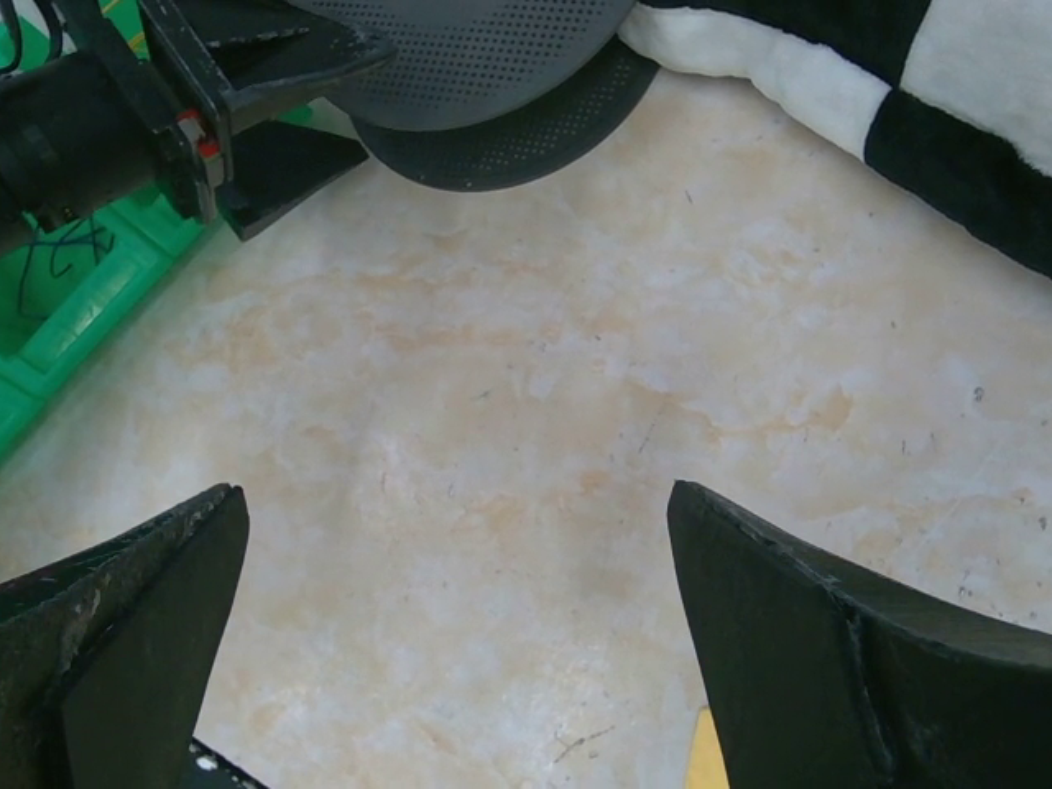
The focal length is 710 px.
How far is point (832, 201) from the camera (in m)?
0.34
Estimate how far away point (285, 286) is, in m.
0.43
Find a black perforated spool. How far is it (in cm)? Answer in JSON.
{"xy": [497, 155], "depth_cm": 38.8}
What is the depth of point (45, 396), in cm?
43.2
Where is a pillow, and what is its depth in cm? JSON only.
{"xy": [995, 99], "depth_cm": 24.4}
